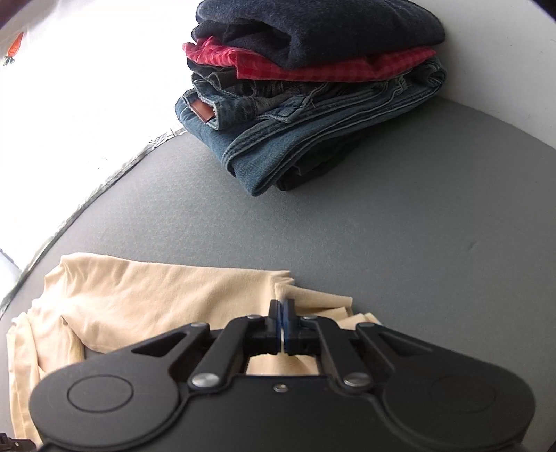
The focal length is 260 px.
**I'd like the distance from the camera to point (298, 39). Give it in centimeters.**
14.9 centimeters

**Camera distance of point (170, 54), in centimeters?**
42.2 centimeters

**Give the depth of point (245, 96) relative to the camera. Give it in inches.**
9.3 inches

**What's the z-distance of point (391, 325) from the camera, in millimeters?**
161 millimeters

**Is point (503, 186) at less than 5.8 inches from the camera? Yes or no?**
no

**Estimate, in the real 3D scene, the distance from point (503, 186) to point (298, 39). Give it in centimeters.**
24.4 centimeters

